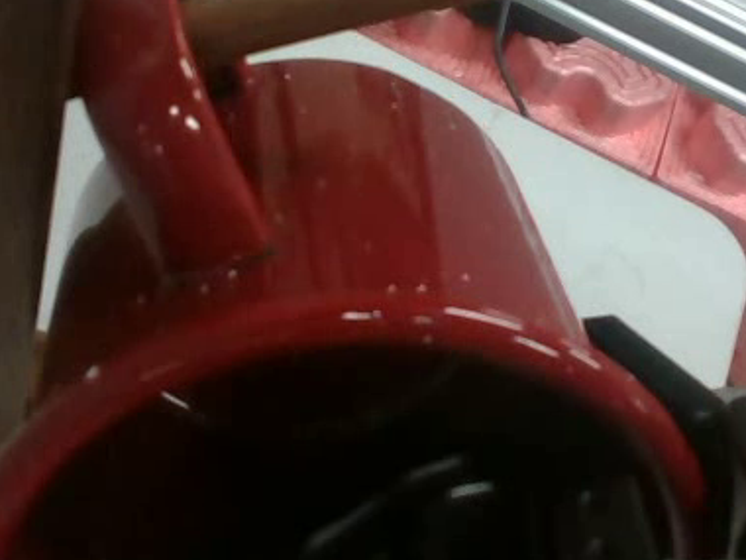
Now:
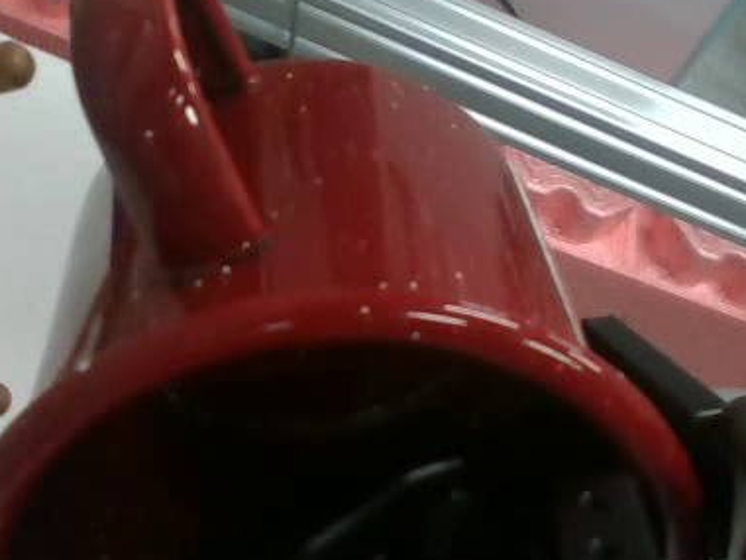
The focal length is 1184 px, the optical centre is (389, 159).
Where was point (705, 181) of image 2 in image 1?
out of view
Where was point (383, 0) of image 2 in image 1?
out of view
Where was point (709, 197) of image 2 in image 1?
out of view
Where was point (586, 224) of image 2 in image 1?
out of view
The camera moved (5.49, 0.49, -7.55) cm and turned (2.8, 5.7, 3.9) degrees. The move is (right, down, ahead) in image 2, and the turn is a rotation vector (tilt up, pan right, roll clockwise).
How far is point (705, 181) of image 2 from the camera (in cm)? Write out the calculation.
Same point in image 1: out of view, so can't triangulate
Depth ≈ 78.2 cm
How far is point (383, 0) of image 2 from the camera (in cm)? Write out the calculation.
Same point in image 1: out of view, so can't triangulate
Depth ≈ 77.6 cm
